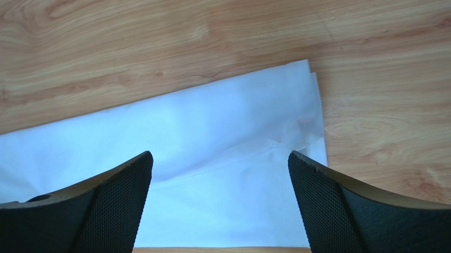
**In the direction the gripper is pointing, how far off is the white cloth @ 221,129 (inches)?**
Roughly 3.0 inches.

